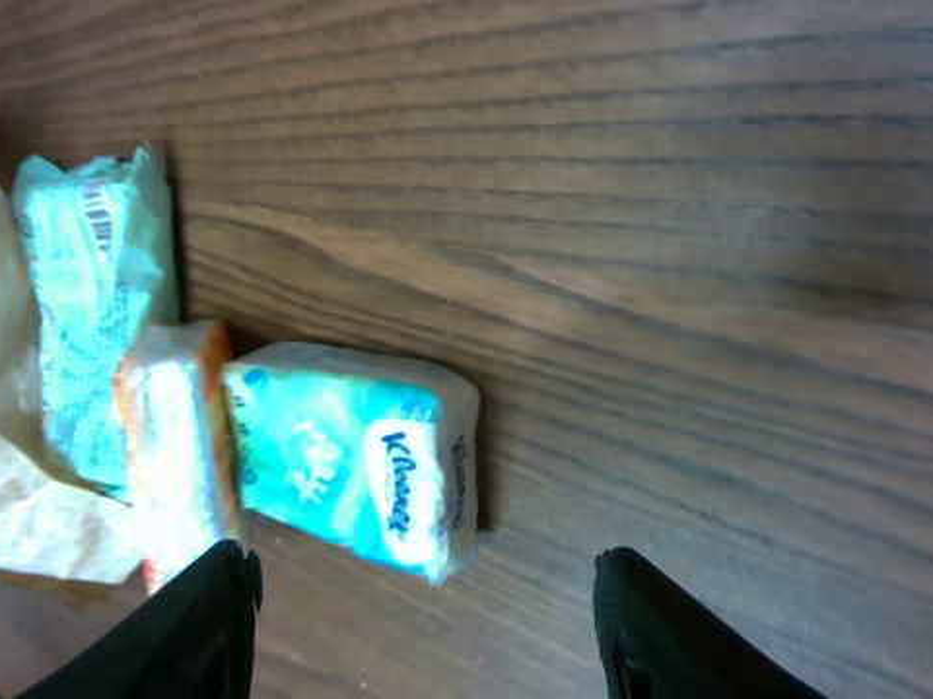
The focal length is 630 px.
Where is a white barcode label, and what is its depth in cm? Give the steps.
Location: (94, 200)
Opposite edges: (88, 181), (109, 250)
Size in the image = √((109 - 88)² + (250 - 181)²) = 72 px
True size ≈ 2.3 cm
Distance from the camera = focal length · true size / size in the image = 630 · 2.3 / 72 = 20.1 cm
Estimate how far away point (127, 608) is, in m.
0.302
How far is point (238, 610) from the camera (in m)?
0.084
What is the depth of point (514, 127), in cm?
14.8
